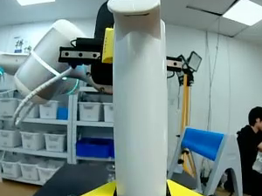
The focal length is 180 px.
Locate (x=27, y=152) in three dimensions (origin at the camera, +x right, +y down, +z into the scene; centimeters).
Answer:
(-136.4, 66.9, 205.9)

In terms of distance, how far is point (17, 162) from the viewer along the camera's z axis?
79.79 inches

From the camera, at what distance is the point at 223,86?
2877 millimetres

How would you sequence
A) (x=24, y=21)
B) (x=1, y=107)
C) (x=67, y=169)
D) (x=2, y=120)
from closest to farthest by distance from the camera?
(x=67, y=169)
(x=1, y=107)
(x=2, y=120)
(x=24, y=21)

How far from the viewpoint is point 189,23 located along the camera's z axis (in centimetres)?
284.4

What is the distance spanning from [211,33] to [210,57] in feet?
1.631

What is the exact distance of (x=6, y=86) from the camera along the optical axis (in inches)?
84.55

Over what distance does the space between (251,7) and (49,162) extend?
11.604 feet

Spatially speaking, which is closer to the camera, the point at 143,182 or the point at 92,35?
the point at 143,182

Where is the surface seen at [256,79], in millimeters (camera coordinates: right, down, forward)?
(2394, -409, 2951)

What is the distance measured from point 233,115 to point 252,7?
1.837 meters

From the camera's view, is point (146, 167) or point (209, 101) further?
point (209, 101)

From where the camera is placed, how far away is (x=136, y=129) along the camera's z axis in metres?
0.076

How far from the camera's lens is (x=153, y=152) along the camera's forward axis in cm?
7.7

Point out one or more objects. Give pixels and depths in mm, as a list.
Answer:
- pipette (140, 112): 76 mm

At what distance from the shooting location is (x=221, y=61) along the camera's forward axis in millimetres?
2928

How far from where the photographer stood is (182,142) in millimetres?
619

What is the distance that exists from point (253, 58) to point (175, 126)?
2.141 meters
